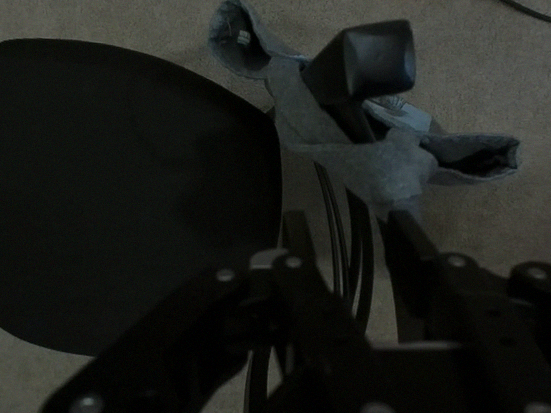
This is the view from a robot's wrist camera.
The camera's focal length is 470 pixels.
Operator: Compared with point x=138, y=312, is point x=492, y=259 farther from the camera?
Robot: yes
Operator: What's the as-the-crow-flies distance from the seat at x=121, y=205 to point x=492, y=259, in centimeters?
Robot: 81.2 centimetres
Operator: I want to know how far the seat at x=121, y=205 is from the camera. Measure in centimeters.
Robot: 63.9 centimetres
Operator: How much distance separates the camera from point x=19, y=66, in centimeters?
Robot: 62.2 centimetres
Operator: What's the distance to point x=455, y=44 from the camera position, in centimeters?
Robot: 96.4 centimetres
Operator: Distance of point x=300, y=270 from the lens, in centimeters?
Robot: 12.4 centimetres
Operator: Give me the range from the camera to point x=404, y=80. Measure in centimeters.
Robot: 16.7 centimetres
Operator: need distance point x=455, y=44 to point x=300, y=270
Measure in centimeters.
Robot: 97.8 centimetres
